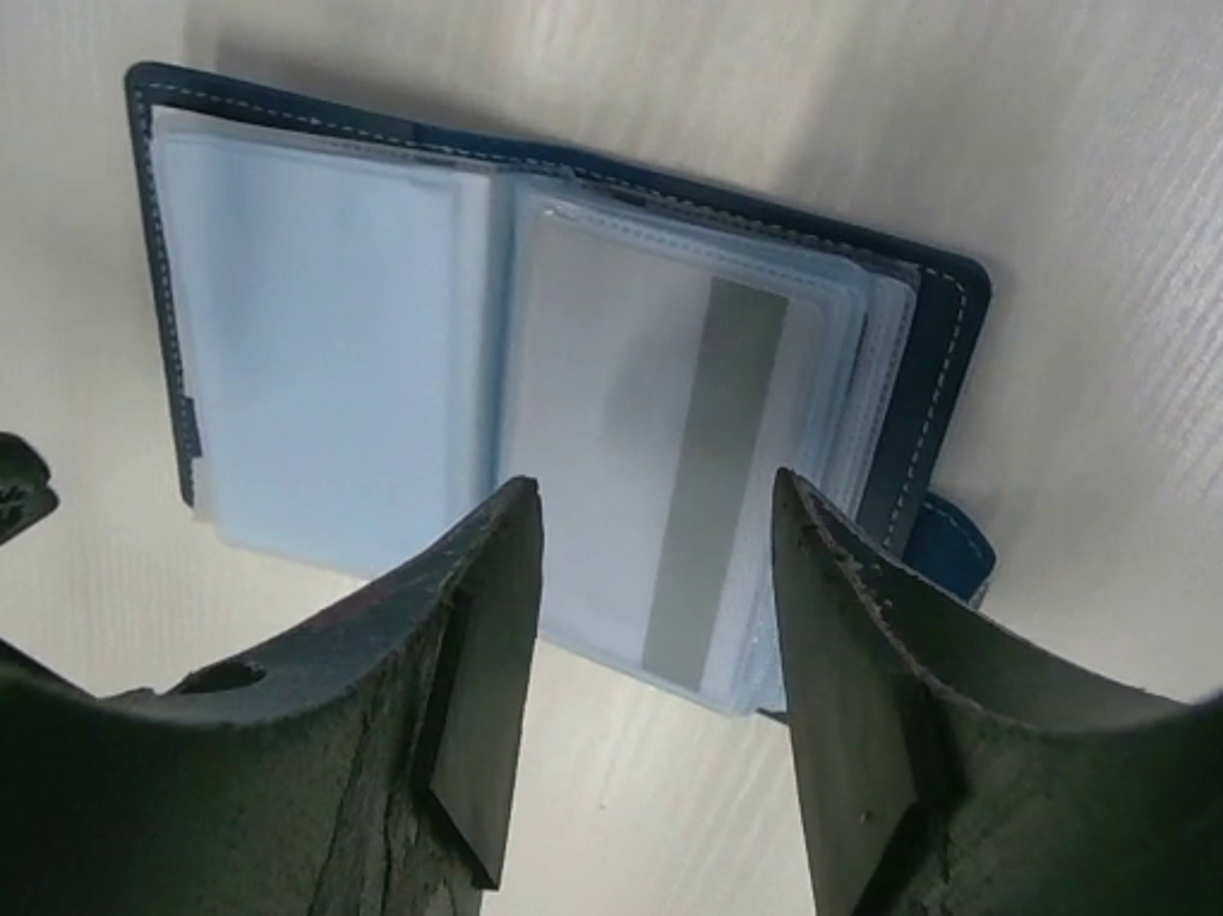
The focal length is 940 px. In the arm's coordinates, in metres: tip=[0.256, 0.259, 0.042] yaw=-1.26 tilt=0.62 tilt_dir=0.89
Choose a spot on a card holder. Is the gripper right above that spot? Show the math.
Card holder: pixel (411, 312)
Going straight down, the gripper lands at: (700, 444)
Offset right in the picture ≈ -0.053 m
Offset up in the picture ≈ 0.020 m
Picture right, in the arm's axes = (cos(yaw), sin(yaw)) = (cos(-1.26), sin(-1.26)) = (0.306, -0.952)
Picture up, in the arm's axes = (-sin(yaw), cos(yaw)) = (0.952, 0.306)
Move = offset right × picture right + offset up × picture up = -0.053 × (0.306, -0.952) + 0.020 × (0.952, 0.306) = (0.003, 0.057) m
Target = tip + move = (0.256, 0.259) + (0.003, 0.057) = (0.259, 0.316) m
Distance to move = √(0.003² + 0.057²) = 0.057 m
Lined up (within 0.02 m)? 0.057 ≥ 0.02, so no
